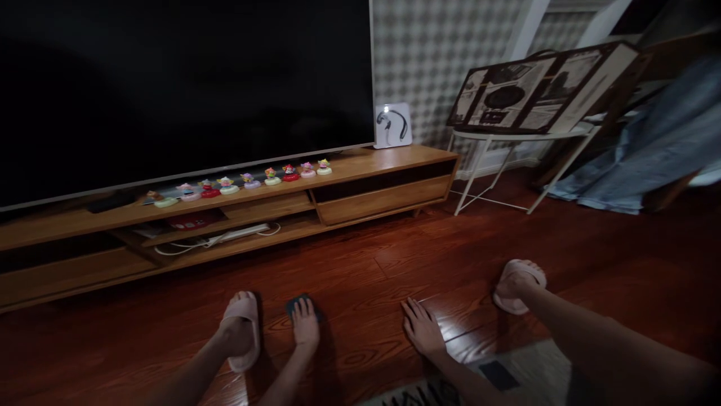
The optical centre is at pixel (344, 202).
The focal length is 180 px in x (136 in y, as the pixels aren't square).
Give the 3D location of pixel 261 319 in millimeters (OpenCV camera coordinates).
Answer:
(-280, 525, 597)

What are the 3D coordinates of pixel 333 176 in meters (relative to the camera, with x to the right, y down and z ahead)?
(-0.039, -0.121, 0.634)

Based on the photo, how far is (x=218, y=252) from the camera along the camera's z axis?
69.0 centimetres

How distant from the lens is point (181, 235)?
627 mm

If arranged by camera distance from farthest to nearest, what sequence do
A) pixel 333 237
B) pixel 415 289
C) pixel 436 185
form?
1. pixel 333 237
2. pixel 436 185
3. pixel 415 289

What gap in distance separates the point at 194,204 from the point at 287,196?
0.927ft

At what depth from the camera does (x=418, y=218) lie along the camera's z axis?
0.976 metres

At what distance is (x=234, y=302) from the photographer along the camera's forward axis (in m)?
0.614

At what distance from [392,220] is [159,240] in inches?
38.54

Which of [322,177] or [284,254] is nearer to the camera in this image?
[322,177]

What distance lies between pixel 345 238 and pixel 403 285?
36.4cm

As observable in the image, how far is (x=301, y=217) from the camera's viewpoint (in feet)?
2.810

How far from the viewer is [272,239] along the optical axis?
28.02 inches

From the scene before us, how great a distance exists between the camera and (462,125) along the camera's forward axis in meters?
0.795

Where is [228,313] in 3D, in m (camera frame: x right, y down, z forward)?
(-0.375, 0.476, 0.568)

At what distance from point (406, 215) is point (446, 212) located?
0.244m

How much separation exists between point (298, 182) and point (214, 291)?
2.201 ft

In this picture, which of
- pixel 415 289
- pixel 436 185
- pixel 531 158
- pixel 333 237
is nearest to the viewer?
pixel 415 289

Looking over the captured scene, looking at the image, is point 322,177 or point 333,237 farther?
point 333,237

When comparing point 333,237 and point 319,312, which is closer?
point 319,312

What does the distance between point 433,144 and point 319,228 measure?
3.164 ft

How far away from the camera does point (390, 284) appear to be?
25.69 inches

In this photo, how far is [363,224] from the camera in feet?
3.219
